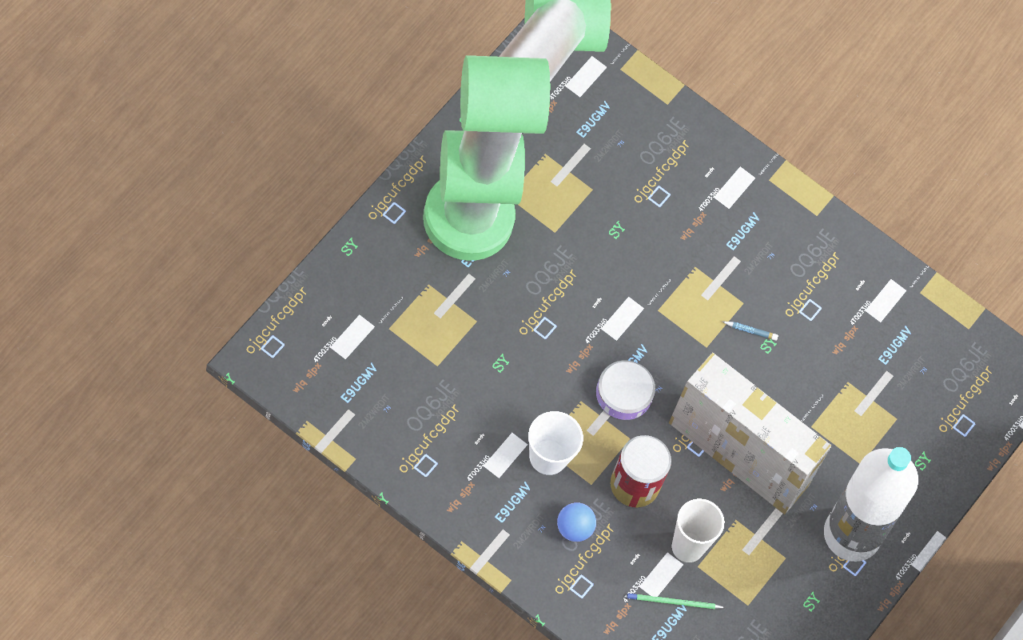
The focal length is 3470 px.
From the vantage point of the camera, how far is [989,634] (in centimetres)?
576.4

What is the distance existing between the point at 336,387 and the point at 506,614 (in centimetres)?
70.3

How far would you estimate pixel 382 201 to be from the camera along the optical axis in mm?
5268

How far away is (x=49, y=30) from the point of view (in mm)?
5994

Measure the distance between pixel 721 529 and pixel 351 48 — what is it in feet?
4.685

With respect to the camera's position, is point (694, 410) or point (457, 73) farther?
point (457, 73)

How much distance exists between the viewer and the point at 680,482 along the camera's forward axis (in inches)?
202.55

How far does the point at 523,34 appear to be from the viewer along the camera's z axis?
4.943 metres

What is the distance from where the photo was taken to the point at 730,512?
513.5 cm

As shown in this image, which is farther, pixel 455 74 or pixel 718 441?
pixel 455 74

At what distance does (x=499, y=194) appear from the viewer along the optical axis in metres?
5.078

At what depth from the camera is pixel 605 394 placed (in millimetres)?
5148

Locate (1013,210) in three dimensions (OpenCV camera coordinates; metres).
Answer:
(0.879, -0.193, 6.089)

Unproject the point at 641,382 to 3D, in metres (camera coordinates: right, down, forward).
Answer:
(0.193, 0.093, 5.163)

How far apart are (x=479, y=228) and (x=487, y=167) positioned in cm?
22.4

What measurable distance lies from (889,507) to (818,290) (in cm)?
49.4

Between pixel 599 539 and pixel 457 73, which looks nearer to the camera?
pixel 599 539
